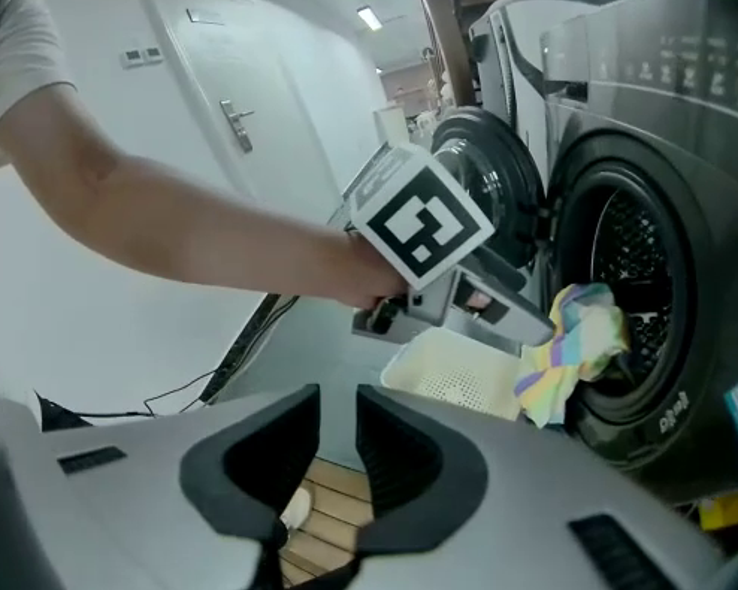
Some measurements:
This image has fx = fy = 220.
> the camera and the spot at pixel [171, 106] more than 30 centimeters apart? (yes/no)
yes
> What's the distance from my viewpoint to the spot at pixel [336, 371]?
89.3 centimeters
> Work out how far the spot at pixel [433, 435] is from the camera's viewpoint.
6.9 centimeters
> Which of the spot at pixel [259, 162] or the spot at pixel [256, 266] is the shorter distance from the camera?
the spot at pixel [256, 266]
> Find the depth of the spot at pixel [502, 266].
21.5 centimeters
